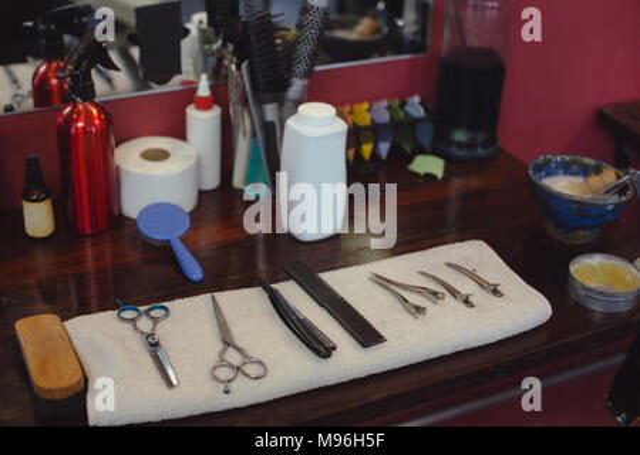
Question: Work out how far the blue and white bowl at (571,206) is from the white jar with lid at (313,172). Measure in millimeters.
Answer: 341 millimeters.

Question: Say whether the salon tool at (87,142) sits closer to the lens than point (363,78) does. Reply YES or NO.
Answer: YES.

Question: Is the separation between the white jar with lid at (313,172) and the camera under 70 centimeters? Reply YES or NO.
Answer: NO.

